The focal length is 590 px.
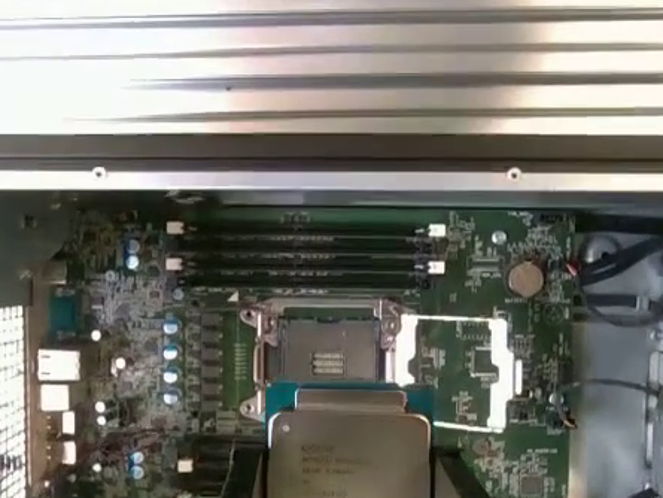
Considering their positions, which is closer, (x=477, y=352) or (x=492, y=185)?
(x=492, y=185)

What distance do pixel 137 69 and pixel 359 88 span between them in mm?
72

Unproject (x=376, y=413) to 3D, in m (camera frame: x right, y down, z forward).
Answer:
(0.012, 0.045, 0.157)

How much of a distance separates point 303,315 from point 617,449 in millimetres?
213

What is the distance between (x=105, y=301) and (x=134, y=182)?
0.170 meters

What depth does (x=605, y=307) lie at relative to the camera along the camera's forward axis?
36.8cm

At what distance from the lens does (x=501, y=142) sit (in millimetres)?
198

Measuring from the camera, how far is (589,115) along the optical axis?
0.197 m

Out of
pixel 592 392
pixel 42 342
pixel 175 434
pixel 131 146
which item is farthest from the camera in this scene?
pixel 592 392

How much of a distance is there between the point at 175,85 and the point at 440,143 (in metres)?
0.088

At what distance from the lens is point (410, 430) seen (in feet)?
0.510

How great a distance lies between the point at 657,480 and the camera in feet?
0.907

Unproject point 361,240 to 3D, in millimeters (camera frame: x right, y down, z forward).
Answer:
(17, -4, 347)

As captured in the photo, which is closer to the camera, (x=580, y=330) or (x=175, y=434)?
(x=175, y=434)

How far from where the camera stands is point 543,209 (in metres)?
0.353

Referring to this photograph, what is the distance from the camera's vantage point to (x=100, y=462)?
33.7 cm

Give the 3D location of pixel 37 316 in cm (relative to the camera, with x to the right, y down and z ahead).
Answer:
(-16.3, 3.7, 31.6)

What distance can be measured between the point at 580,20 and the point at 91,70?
0.157m

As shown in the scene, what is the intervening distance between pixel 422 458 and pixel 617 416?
0.266 meters

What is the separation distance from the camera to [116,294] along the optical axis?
343 mm

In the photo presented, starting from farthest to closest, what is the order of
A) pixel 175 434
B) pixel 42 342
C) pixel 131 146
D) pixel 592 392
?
pixel 592 392 → pixel 175 434 → pixel 42 342 → pixel 131 146

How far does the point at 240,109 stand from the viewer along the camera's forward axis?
19.4 centimetres

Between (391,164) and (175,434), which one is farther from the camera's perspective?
(175,434)
